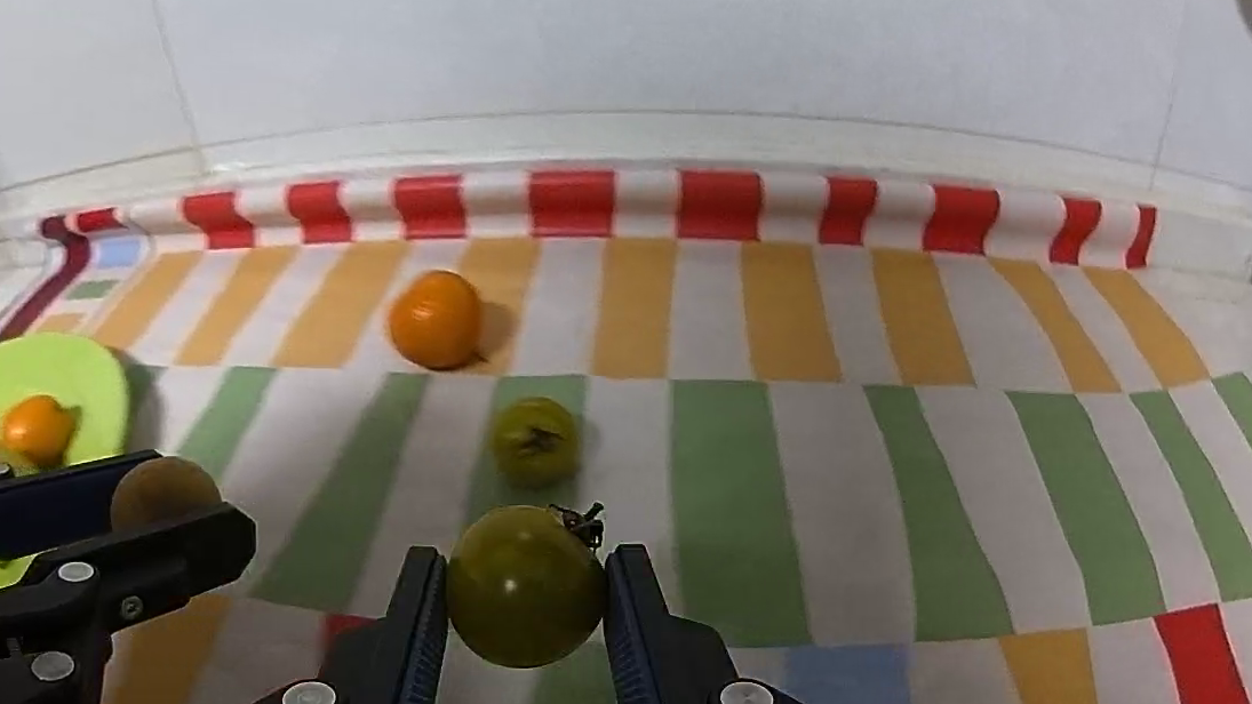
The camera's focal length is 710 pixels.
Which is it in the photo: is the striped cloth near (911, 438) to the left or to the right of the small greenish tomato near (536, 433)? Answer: right
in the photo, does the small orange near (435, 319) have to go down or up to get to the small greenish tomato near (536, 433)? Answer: down
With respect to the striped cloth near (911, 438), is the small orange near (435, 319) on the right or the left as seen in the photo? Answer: left
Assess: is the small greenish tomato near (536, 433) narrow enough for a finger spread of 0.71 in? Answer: no
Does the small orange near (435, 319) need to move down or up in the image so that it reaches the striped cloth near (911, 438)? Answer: down
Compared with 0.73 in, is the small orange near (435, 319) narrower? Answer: no
